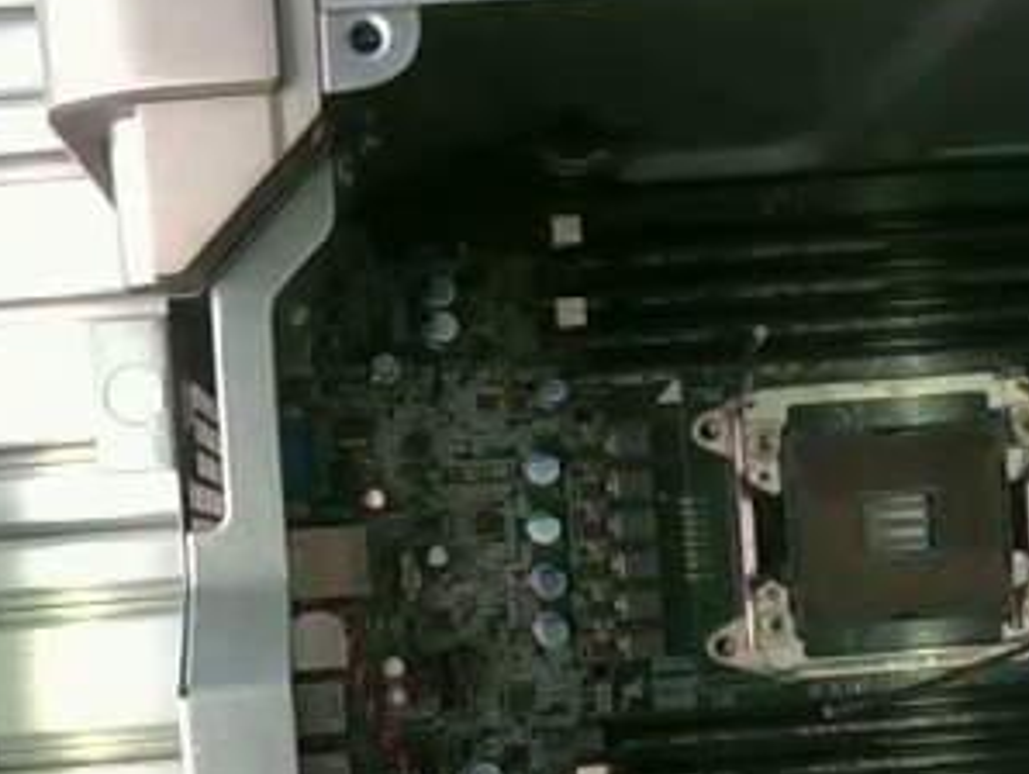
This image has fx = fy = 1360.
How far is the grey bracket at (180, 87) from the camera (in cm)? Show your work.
Physical size ≈ 4.1 cm
Edge pixels: (51, 100), (319, 75)
Size in the image = √((319 - 51)² + (100 - 75)²) = 269 px
Distance = focal length · physical size / size in the image = 1360 · 4.1 / 269 = 20.7 cm
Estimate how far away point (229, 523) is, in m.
0.22
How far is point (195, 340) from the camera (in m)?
0.22
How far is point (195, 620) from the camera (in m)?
0.21
